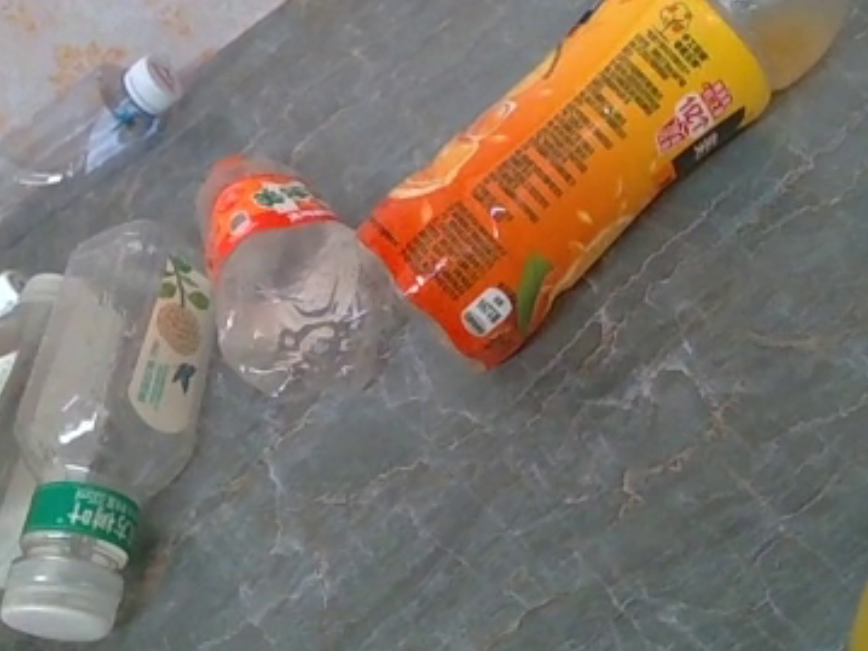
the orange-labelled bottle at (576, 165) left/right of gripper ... Right.
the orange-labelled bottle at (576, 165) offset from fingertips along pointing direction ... 19 centimeters.
